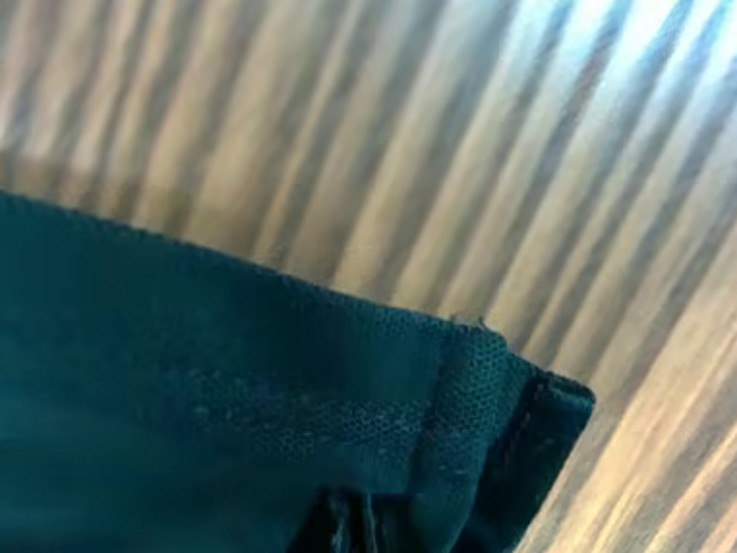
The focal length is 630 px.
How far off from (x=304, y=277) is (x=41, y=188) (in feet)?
0.11

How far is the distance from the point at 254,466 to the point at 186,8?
0.202ft

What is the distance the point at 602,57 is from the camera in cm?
7.9

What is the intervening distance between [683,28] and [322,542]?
0.254 feet

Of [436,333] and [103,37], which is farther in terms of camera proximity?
[436,333]

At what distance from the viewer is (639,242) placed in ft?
0.29

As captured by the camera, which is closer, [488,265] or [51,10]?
[51,10]

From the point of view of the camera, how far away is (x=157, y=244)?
7.5 cm

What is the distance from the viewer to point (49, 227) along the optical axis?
0.07 m

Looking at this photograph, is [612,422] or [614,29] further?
[612,422]

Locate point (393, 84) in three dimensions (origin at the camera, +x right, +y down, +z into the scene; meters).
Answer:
(0.003, -0.023, 0.074)

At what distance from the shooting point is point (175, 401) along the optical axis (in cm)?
8.5

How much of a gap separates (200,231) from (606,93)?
54 mm

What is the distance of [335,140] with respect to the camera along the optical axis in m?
0.07

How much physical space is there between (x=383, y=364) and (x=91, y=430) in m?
0.04

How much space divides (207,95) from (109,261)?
0.02 m

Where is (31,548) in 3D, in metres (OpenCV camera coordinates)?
(-0.049, 0.040, 0.091)

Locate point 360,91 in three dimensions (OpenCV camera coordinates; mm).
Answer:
(-1, -22, 74)

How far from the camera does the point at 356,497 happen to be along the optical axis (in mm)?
86

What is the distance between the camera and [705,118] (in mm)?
85

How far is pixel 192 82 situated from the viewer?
0.229 feet
